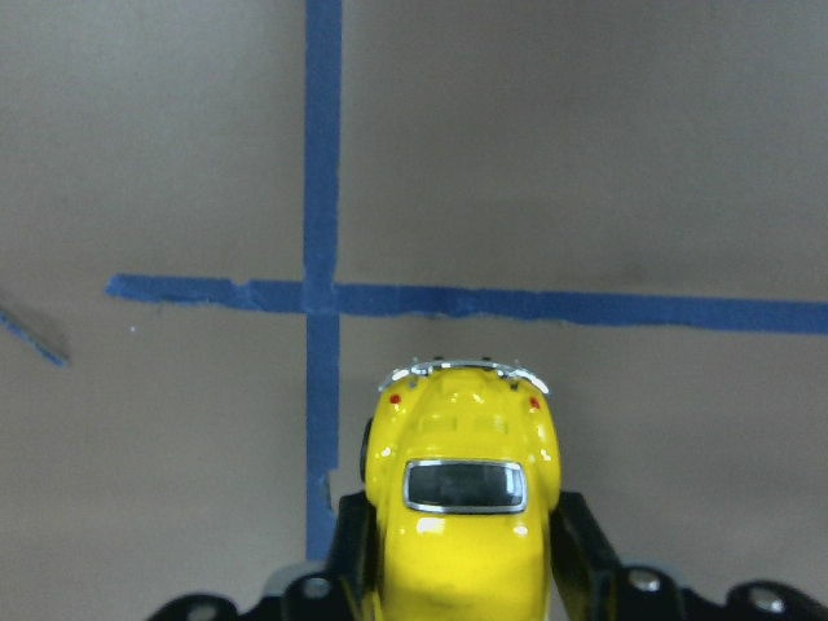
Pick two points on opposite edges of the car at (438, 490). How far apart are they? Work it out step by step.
Real span ≈ 4.5 cm
Endpoints: (365, 490), (559, 490)
Apparent span = 559 - 365 = 194 px
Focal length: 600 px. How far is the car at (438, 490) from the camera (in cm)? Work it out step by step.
Depth = focal length * real span / apparent span = 600 * 4.5 / 194 = 13.9 cm
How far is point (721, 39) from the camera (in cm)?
16.4
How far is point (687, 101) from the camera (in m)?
0.167
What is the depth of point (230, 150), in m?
0.172
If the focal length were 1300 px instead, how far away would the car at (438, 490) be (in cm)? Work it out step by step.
Depth = focal length * real span / apparent span = 1300 * 4.5 / 194 = 30.2 cm
